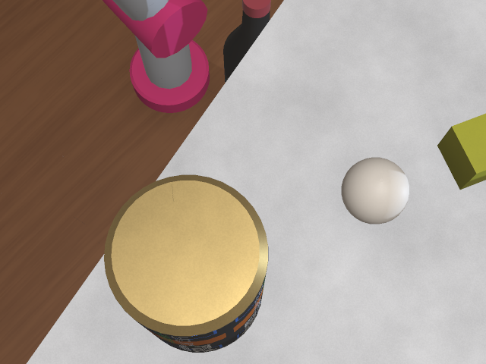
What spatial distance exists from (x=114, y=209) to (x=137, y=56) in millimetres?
223

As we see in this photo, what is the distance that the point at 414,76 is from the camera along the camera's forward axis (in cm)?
45.4

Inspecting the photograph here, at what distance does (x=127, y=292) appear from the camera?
11.82 inches

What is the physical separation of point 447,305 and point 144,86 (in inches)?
25.86

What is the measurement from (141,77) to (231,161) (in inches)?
22.66

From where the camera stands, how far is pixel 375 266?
0.41 meters

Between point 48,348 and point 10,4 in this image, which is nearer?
point 48,348

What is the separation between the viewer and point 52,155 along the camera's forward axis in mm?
979

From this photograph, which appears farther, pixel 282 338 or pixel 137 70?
pixel 137 70

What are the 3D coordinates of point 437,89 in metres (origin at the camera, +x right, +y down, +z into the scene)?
(0.128, -0.061, 0.451)

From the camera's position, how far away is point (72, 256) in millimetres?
934

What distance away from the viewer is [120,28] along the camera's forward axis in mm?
1042

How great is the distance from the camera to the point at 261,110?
446 mm

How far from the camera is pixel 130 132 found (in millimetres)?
990

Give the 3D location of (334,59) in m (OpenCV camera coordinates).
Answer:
(0.061, -0.082, 0.457)

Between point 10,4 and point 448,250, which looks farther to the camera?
point 10,4

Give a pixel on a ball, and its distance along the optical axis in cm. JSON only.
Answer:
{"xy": [375, 190], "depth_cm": 38.9}

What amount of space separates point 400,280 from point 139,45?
1.897 feet
